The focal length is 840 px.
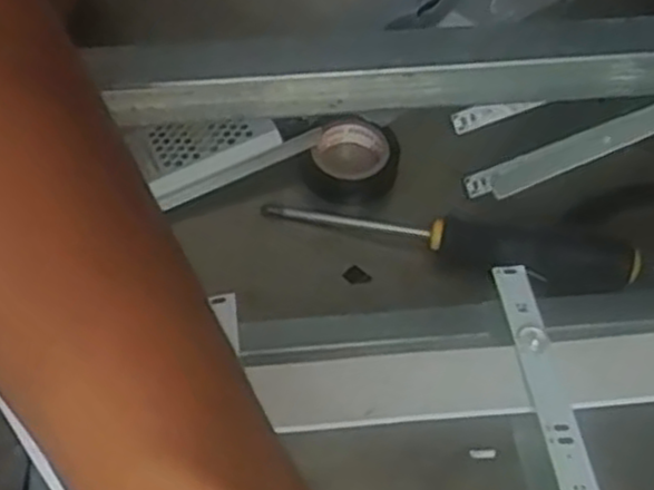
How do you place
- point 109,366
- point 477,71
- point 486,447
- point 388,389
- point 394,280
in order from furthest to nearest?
point 394,280 > point 486,447 > point 388,389 > point 477,71 > point 109,366

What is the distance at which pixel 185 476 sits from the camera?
15.9 centimetres

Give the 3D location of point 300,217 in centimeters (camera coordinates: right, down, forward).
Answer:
(-1.6, -1.6, 48.6)

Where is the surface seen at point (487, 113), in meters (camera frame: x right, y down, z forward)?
(0.082, -0.068, 0.435)

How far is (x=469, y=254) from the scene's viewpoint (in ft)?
1.524

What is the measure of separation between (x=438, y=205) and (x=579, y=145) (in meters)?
0.089

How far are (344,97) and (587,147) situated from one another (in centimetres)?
22.2

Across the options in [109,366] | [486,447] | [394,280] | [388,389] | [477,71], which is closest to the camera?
[109,366]

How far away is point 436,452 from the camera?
414 millimetres

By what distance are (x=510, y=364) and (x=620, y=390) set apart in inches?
1.57

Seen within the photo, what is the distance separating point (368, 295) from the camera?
46.6cm

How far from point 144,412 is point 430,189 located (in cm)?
35.8

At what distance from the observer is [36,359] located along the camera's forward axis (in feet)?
0.553

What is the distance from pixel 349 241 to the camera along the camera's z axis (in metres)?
0.489

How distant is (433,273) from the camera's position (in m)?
0.469

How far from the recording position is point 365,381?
1.043 feet

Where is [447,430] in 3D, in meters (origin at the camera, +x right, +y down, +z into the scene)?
(0.060, 0.092, 0.417)

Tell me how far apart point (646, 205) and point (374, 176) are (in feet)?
0.529

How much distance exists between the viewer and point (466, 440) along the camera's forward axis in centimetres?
41.4

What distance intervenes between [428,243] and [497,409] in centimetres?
17.3

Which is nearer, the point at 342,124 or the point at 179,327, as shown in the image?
the point at 179,327

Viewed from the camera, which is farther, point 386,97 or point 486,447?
point 486,447

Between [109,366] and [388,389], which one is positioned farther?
[388,389]
